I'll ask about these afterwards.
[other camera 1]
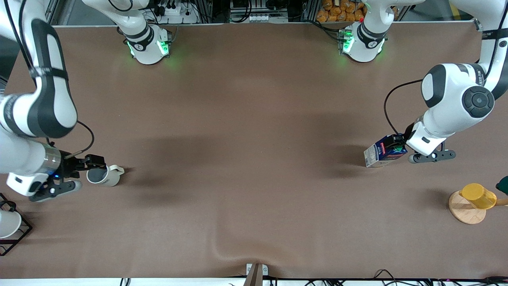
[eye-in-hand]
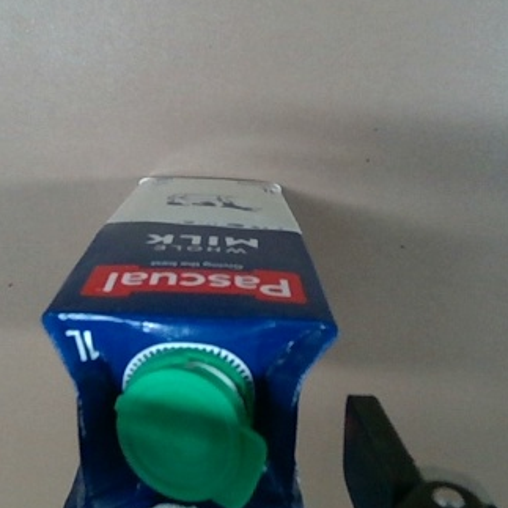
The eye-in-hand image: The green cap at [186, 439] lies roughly 3.7 centimeters from the fingertips.
